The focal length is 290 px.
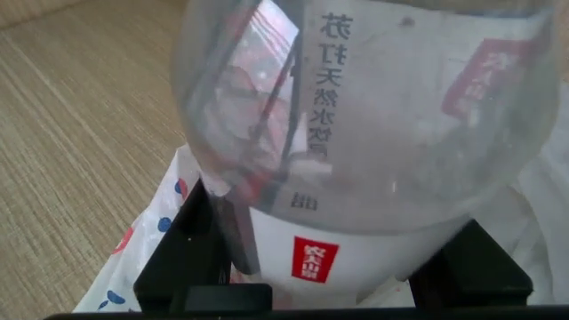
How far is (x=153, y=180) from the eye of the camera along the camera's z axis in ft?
0.690

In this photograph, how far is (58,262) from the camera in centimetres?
17.5

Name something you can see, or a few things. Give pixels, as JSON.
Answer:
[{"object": "bottle", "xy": [356, 116]}, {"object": "bag", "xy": [152, 232]}]

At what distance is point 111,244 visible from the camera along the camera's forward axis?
18.4cm
